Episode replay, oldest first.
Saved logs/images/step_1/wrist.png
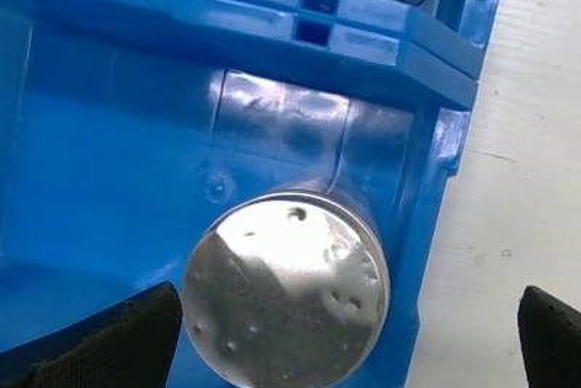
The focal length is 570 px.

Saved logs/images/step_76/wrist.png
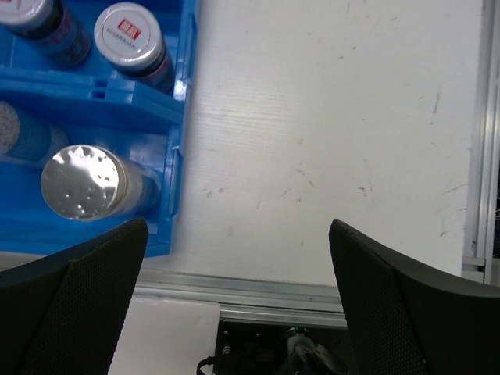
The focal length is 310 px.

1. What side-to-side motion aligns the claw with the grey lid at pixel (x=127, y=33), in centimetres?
11.0cm to the left, approximately.
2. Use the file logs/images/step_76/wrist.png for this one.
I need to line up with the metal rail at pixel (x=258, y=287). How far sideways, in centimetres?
Close to 1.6cm to the right.
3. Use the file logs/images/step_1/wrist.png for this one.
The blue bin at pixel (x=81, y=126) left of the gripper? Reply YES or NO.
YES
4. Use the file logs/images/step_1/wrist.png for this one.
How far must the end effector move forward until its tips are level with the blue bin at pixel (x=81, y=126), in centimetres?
It's 14.9cm.
